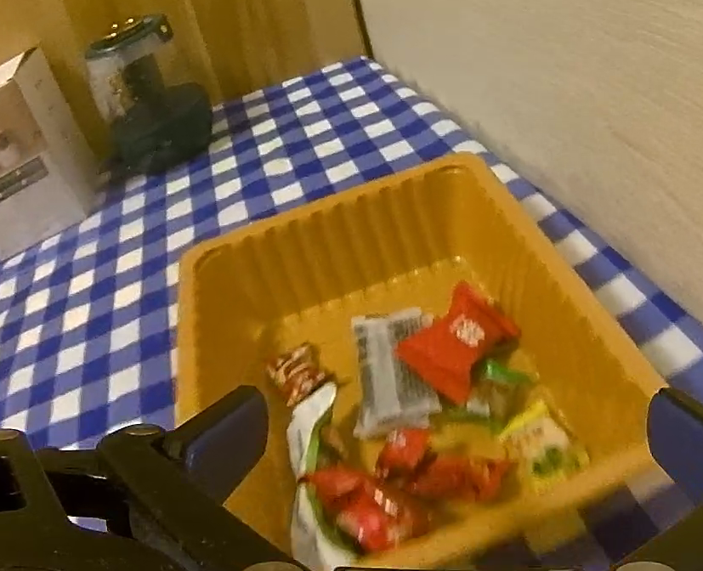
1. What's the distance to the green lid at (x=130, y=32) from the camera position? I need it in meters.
~0.613 meters.
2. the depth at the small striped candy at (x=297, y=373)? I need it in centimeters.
~38.2 centimeters.
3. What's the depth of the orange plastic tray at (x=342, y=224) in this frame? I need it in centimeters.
~42.4 centimeters.
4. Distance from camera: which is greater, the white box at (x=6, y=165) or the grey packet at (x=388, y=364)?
The white box.
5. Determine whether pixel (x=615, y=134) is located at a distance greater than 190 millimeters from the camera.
Yes.
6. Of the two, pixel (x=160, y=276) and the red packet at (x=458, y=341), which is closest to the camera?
The red packet at (x=458, y=341).
